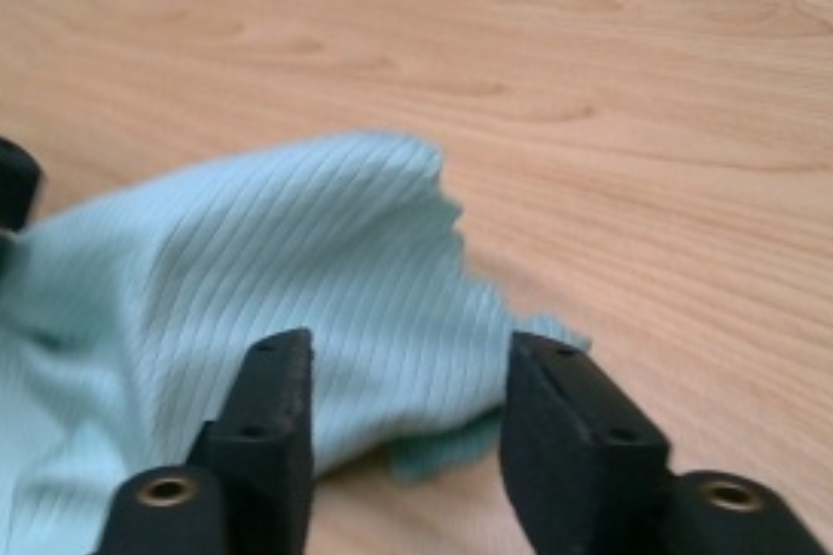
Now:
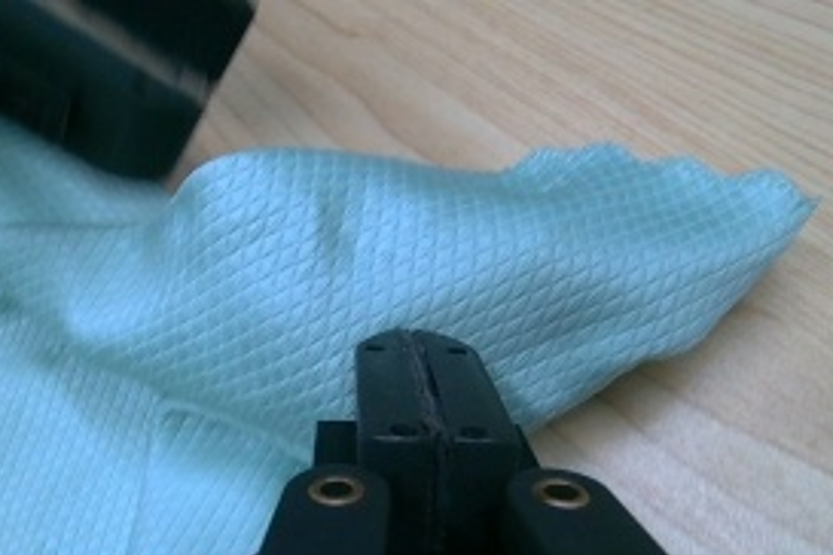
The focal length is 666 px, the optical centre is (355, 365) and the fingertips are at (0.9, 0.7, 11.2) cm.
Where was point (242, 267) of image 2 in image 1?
[68, 363]
